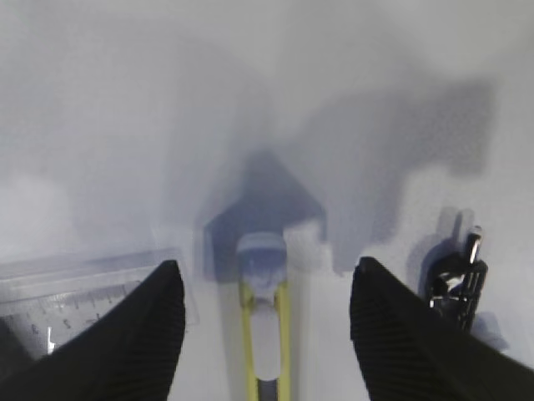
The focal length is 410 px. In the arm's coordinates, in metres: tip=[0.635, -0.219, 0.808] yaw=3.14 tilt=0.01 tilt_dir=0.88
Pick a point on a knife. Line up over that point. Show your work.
Knife: at (265, 335)
Going straight down, the gripper lands at: (264, 271)
Gap right in the picture ≈ 0.001 m
Gap up in the picture ≈ -0.021 m
Picture right, in the arm's axes = (cos(yaw), sin(yaw)) = (cos(3.14), sin(3.14)) = (-1.000, 0.002)
Picture up, in the arm's axes = (-sin(yaw), cos(yaw)) = (-0.002, -1.000)
Move = gap right * picture right + gap up * picture up = 0.001 * (-1.000, 0.002) + (-0.021) * (-0.002, -1.000) = (-0.001, 0.021) m
New position = tip + move = (0.635, -0.219) + (-0.001, 0.021) = (0.634, -0.198) m
Distance to move = sqrt((-0.001)^2 + 0.021^2) = 0.021 m
Lined up before moving (within 0.02 m)? 0.021 >= 0.02, so no
